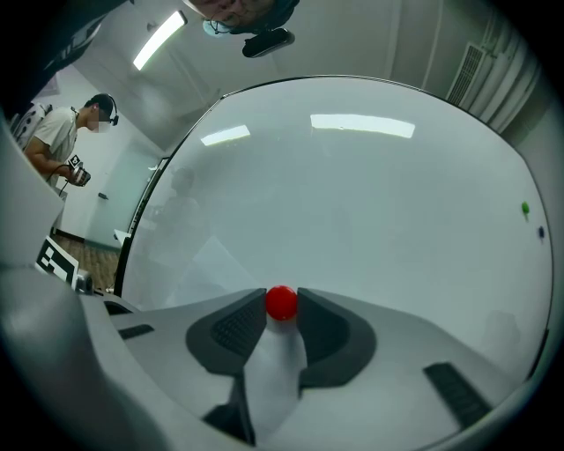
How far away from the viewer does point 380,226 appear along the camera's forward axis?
104 mm

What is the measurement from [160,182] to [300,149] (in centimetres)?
33.0

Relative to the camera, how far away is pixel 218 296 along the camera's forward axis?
0.128 metres

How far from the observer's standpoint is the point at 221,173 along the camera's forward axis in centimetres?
18.5

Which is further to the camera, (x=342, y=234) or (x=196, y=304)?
(x=196, y=304)

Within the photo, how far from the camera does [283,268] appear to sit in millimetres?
116

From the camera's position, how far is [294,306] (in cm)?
10.6

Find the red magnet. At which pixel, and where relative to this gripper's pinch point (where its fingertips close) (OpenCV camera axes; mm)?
(283,302), offset (8, 16, 2)

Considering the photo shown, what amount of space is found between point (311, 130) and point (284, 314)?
9.00 inches

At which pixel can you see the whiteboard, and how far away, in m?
[371,203], 0.113 m

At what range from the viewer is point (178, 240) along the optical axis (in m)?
0.166

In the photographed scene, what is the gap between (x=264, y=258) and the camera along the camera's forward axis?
0.124 meters

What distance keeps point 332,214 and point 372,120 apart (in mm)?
178

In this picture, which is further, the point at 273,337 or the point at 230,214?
the point at 230,214

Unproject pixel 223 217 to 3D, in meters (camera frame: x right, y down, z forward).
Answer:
(-0.072, -0.009, 0.155)

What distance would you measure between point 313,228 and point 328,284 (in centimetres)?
5.1

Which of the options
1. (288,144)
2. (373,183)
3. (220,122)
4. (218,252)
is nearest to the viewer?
(373,183)

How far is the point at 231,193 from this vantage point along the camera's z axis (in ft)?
0.540

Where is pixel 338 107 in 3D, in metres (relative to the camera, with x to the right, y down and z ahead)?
(0.098, -0.205, 0.176)
